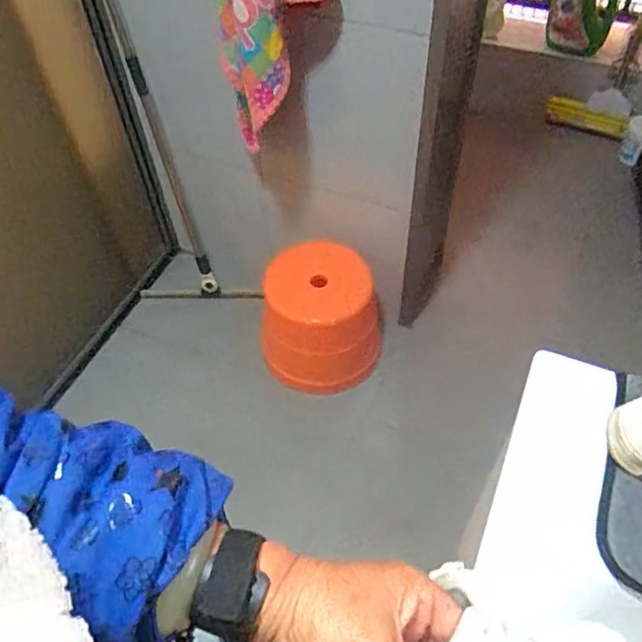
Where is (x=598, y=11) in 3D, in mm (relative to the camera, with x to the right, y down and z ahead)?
(882, -984, 1917)

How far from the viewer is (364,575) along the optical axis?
323 millimetres

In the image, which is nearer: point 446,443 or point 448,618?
point 448,618

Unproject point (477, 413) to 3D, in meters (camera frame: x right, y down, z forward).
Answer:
(0.382, 0.226, 1.472)

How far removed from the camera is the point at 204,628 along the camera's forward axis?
32.3cm

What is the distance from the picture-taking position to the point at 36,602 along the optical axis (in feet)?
0.699

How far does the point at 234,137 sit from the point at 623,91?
1.342 metres

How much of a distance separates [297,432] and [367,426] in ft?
0.614

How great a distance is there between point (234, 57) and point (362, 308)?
577 mm

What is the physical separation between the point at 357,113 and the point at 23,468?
42.10 inches

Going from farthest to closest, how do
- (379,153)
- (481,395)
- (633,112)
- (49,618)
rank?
(633,112) → (481,395) → (379,153) → (49,618)

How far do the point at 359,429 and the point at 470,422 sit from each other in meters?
0.280

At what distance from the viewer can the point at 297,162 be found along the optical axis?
1.335m

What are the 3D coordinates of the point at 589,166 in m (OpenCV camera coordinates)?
(0.930, -0.534, 2.089)

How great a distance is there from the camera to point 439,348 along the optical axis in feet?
5.022

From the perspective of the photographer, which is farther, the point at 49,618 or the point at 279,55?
the point at 279,55

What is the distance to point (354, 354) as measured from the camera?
1.387 meters

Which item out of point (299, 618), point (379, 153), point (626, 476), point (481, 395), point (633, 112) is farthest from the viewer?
point (633, 112)

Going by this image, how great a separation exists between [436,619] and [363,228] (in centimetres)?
123.5

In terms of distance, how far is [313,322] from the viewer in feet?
4.331

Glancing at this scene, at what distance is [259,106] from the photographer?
1.038 m

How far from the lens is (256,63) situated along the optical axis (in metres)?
1.013

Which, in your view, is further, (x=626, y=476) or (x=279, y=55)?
(x=279, y=55)
